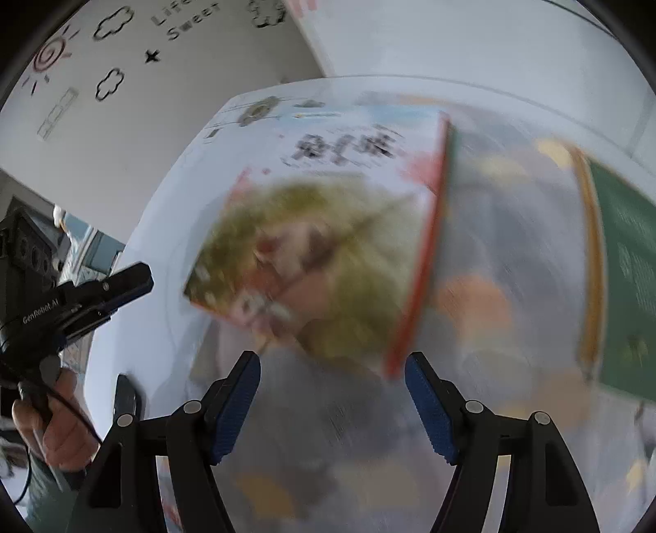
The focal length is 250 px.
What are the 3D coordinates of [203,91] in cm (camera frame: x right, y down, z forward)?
(-68.5, -107.4, 92.6)

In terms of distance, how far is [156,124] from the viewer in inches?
32.56

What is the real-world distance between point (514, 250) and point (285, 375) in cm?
18.4

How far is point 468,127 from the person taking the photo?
19.1cm

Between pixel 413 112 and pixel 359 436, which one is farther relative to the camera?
pixel 413 112

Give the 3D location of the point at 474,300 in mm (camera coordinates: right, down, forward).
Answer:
(92, 7, 143)

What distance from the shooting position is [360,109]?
0.613ft

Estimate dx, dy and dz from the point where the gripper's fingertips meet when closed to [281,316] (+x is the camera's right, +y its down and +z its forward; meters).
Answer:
(-0.029, -0.021, 0.016)

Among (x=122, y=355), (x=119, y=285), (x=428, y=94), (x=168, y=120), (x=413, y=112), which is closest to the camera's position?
(x=119, y=285)

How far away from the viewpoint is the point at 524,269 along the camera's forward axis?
0.447 ft

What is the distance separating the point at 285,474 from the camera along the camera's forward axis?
0.476 feet

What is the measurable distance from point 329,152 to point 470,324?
0.523ft

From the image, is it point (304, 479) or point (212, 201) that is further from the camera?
point (212, 201)

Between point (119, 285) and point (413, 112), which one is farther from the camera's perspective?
point (413, 112)

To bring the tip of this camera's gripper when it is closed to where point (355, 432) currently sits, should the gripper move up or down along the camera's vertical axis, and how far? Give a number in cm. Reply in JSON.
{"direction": "down", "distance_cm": 5.3}

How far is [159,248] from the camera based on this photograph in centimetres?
30.0

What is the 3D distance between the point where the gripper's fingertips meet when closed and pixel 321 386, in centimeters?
4.0

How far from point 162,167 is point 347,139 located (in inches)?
50.76

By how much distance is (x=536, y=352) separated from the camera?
0.386ft

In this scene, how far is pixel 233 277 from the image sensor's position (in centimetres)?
16.7

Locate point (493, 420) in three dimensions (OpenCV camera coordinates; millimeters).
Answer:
(53, 43, 62)

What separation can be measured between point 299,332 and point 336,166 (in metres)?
0.119

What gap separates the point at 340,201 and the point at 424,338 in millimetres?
102

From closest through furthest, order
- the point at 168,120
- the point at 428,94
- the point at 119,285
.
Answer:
the point at 119,285, the point at 428,94, the point at 168,120

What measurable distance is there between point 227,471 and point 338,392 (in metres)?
0.126

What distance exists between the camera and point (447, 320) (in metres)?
0.145

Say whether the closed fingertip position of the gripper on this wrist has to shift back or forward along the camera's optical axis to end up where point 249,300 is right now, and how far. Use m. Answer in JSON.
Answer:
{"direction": "forward", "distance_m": 0.028}
